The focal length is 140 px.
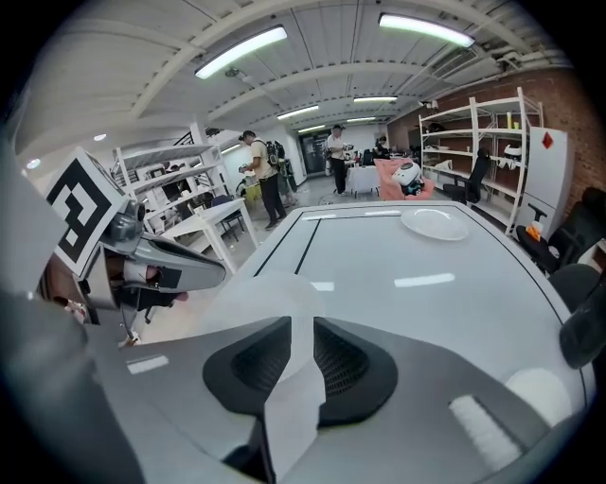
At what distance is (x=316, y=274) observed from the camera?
0.715 ft

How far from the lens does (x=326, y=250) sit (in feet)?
0.86

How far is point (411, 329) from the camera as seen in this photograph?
0.380ft

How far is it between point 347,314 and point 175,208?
4213 mm

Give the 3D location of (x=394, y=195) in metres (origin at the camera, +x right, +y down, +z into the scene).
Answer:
(1.122, -0.646, 1.548)

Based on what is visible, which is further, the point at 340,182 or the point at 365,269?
the point at 340,182

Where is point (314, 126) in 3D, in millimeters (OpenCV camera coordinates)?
(474, -5119, 4992)

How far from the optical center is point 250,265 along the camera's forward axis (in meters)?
0.28

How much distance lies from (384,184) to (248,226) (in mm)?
1795

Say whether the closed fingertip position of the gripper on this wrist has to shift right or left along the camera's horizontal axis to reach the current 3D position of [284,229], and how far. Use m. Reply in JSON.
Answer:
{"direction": "left", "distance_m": 0.045}

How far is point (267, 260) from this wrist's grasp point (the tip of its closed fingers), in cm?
18.5

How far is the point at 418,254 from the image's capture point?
0.650ft

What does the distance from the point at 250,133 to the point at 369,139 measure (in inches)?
219.67

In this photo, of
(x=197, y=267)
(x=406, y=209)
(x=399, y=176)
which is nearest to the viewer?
(x=197, y=267)

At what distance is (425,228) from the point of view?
9.70 inches

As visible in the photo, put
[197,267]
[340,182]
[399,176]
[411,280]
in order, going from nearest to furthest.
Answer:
[197,267], [411,280], [399,176], [340,182]

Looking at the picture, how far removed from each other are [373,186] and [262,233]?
2.55 m

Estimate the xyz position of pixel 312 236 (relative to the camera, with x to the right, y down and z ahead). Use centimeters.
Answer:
(2.1, -2.3, 32.0)

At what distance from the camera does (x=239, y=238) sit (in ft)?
8.90

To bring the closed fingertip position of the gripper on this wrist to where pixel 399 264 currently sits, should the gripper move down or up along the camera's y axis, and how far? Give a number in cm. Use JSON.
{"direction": "up", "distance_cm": 2.7}

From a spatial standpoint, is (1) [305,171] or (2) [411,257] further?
(1) [305,171]

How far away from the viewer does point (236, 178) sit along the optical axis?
17.715 feet

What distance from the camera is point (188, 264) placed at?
0.12m

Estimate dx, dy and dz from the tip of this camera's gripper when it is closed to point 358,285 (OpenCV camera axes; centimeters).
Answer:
(8.0, -0.1, 7.6)

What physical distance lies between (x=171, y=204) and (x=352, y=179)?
131.15 inches

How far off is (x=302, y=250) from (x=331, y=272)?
0.09 metres

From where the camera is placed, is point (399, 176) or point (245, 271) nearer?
point (245, 271)
